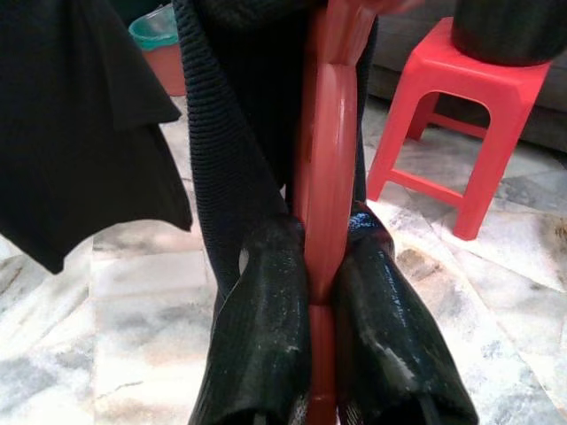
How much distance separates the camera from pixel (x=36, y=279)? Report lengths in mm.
About 971 millimeters.

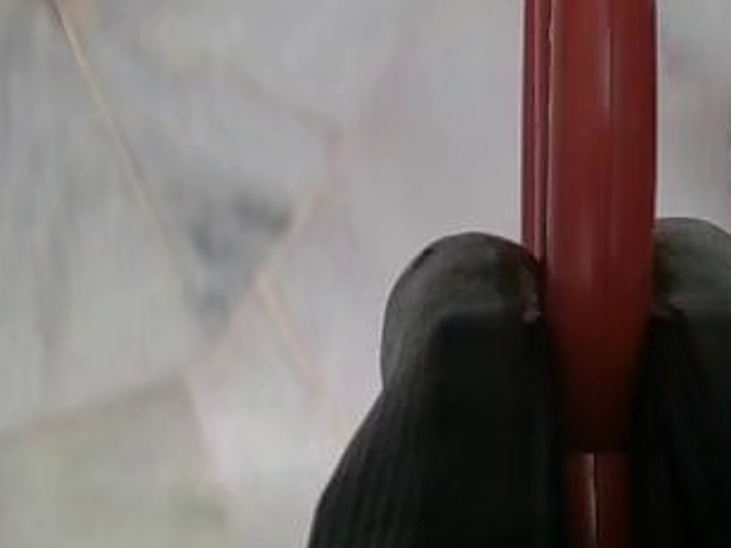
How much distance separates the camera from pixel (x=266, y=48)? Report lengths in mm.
About 662 millimeters.

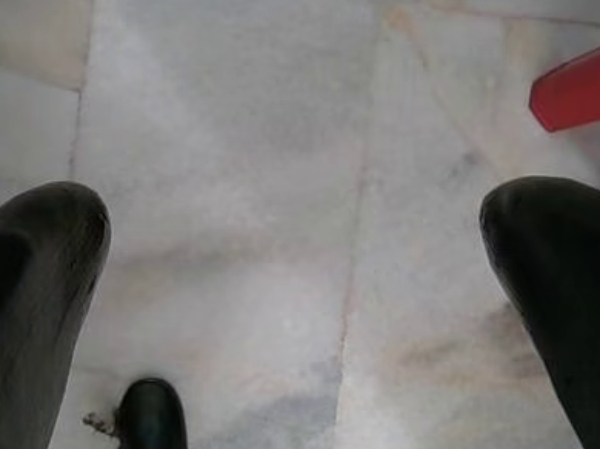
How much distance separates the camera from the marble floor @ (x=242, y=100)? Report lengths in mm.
About 697 millimeters.

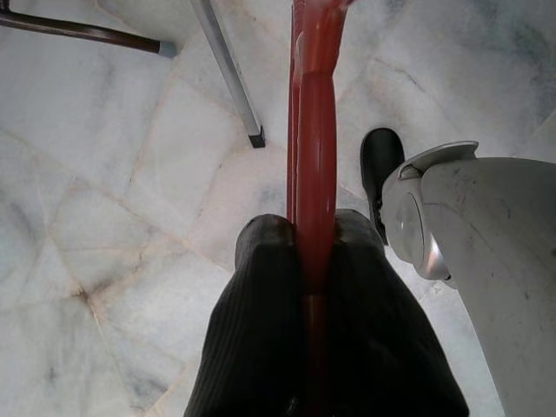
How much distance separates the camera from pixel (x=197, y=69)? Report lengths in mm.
About 616 millimeters.

